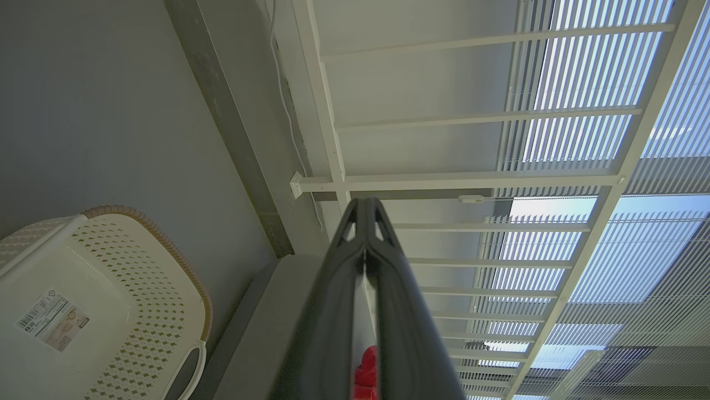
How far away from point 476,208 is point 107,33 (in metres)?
1.170

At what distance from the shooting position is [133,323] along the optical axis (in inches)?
17.25

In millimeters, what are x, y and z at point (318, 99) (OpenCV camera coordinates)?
(-94, -248, 721)

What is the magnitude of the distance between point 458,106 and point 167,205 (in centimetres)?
88.6

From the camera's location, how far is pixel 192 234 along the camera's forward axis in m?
0.585

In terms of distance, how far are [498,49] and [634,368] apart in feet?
6.926

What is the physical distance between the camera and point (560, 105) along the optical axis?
75.8cm

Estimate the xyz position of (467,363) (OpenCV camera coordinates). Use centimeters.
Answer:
(73.7, 111.0, 170.9)

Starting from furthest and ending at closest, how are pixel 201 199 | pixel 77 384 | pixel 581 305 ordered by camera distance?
pixel 581 305 > pixel 201 199 > pixel 77 384

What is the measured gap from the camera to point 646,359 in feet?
4.754

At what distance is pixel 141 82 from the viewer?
47.4 cm

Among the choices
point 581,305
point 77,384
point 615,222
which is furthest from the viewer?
point 581,305

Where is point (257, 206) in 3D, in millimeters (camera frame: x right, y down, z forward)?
(-288, 45, 807)

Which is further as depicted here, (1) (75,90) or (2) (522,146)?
(2) (522,146)

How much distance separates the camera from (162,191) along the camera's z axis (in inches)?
20.32

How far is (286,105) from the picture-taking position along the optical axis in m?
0.889

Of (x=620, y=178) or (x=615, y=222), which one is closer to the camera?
(x=620, y=178)

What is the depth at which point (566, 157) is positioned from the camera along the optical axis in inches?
32.35

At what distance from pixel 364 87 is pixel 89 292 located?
0.862 m

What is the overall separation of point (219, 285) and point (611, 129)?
117.8cm

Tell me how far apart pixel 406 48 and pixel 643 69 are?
64.4 cm

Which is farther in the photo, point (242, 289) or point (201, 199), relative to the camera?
point (242, 289)

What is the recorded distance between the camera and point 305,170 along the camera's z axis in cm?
103.1
